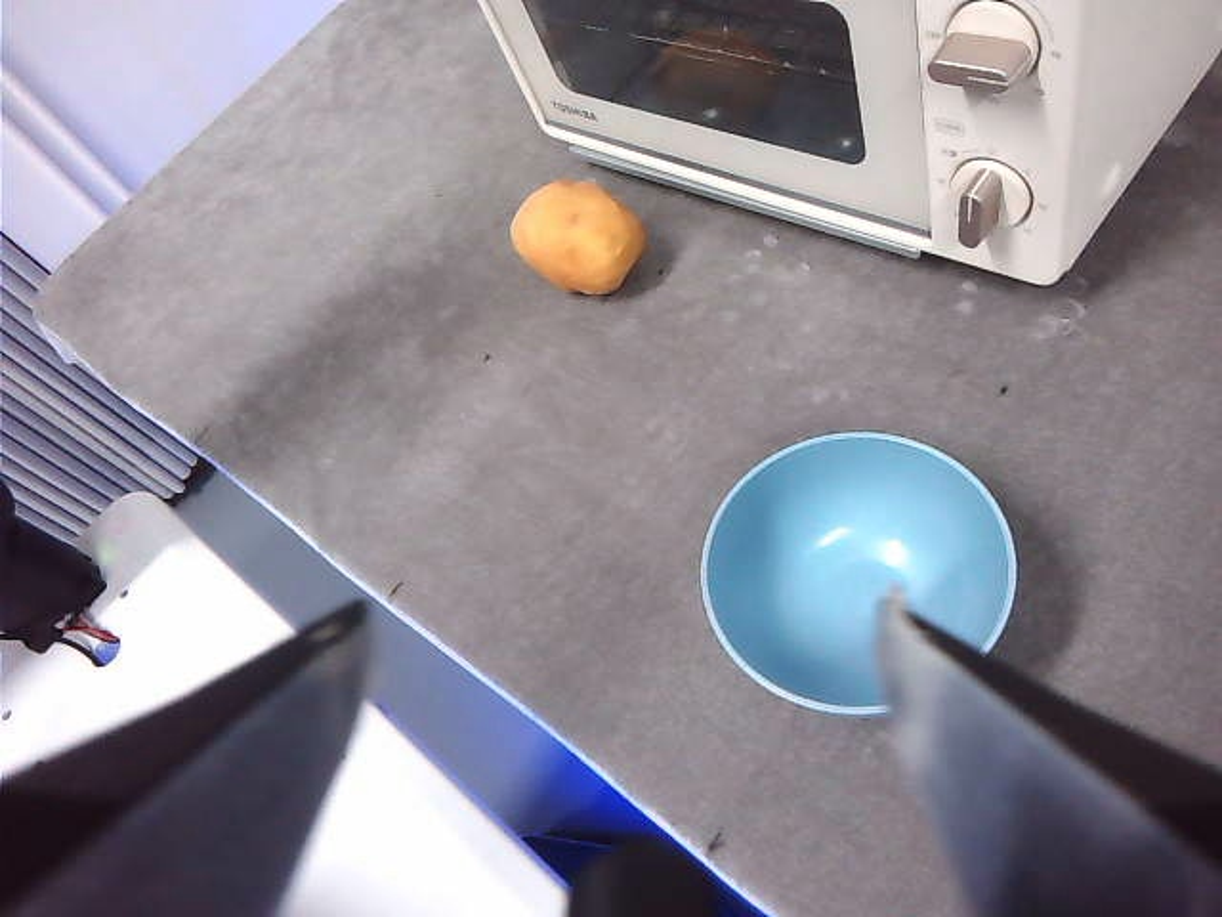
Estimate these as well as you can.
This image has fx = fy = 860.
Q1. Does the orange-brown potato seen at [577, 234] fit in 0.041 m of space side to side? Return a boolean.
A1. False

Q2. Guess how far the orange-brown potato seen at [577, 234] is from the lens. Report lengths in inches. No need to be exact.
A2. 20 in

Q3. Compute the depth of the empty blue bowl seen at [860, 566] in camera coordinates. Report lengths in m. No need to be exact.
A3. 0.40 m

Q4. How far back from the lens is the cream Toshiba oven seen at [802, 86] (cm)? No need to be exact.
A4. 41 cm

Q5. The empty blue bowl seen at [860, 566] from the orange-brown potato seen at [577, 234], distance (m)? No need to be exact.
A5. 0.25 m

